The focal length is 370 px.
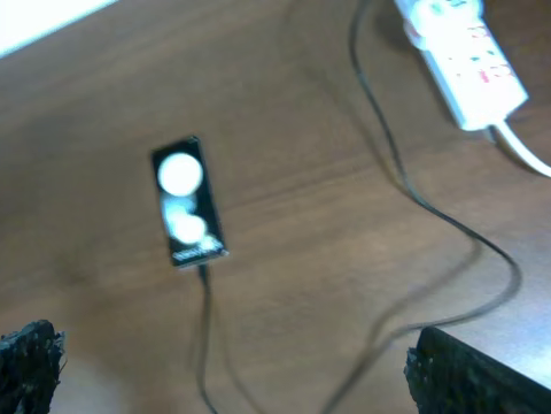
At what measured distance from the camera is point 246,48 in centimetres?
51.8

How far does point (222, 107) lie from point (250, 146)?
2.86 inches

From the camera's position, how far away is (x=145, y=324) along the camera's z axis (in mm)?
444

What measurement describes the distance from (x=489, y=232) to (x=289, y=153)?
0.23 metres

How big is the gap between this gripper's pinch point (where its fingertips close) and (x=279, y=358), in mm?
347

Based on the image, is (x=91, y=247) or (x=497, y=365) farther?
(x=91, y=247)

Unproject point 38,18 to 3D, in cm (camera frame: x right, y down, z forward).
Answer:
(-38.2, -30.4, 56.1)

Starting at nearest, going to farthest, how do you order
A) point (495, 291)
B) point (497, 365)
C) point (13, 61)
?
point (497, 365), point (495, 291), point (13, 61)

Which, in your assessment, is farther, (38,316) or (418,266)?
(38,316)

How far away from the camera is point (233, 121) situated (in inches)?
19.40

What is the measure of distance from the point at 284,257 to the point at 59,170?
0.35 metres

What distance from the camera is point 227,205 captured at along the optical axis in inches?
18.33

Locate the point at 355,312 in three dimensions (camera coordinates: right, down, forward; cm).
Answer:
(8.6, 11.4, 41.5)

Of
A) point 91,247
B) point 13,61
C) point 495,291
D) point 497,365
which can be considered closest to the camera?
point 497,365

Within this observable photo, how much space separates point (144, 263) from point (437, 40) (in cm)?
43.7

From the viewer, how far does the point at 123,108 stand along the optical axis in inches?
20.70

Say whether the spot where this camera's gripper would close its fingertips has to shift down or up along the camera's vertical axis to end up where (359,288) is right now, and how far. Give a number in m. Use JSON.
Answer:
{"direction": "down", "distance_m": 0.054}

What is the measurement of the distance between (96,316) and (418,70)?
505mm

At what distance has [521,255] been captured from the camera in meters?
0.41

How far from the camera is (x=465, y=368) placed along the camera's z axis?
0.258 feet

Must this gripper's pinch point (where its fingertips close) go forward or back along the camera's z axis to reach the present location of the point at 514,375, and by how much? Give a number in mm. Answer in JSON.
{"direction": "back", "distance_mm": 22}

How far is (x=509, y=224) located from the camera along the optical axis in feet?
1.36

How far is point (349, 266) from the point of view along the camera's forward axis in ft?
1.40

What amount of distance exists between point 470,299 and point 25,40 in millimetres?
748

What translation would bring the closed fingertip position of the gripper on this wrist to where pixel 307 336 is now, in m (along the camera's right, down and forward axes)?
(0.043, 0.108, 0.322)

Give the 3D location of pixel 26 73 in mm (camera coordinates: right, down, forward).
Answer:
(-410, -221, 573)
